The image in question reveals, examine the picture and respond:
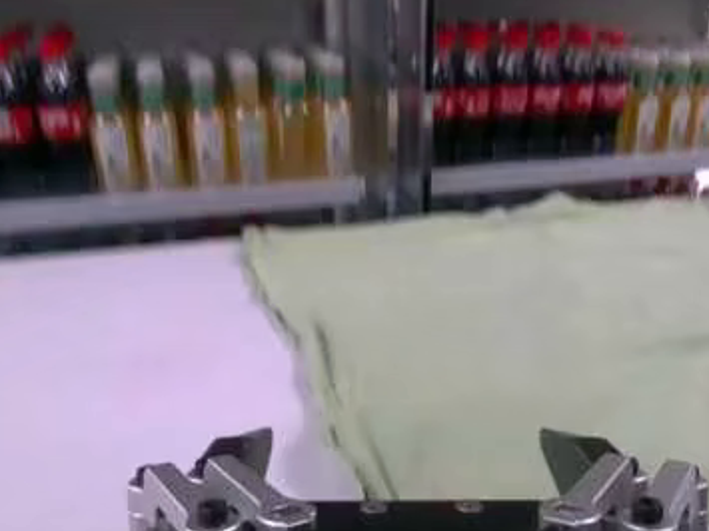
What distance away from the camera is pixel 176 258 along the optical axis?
1.548ft

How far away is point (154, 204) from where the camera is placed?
65.5 cm

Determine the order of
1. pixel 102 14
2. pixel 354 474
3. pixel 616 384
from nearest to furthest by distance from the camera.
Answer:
pixel 354 474 < pixel 616 384 < pixel 102 14

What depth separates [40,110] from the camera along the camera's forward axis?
0.644 meters

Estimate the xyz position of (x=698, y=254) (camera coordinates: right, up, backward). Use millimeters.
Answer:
(270, 8, -511)

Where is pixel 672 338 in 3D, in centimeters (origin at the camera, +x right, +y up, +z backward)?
(19.3, -4.4, -39.4)

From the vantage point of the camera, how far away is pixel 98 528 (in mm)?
255

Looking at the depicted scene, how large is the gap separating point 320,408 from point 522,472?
0.100 meters

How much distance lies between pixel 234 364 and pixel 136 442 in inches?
2.89

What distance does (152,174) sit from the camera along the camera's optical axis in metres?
0.673

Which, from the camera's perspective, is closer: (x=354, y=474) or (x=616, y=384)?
(x=354, y=474)

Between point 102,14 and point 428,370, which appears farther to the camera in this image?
point 102,14

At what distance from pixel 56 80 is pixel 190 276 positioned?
0.328 meters

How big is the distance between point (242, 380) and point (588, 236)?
1.042 feet

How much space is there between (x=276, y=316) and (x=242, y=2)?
1.945 feet

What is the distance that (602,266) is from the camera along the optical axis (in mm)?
484

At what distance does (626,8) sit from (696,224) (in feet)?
2.232

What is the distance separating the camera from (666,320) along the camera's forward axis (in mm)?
415

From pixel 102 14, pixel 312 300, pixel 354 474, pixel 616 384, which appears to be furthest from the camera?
pixel 102 14

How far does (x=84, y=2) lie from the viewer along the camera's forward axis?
814 millimetres

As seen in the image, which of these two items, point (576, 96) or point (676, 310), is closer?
point (676, 310)

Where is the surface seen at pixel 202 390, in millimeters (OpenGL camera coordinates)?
(-78, -64, -338)

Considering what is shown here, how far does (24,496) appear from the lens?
0.882 ft
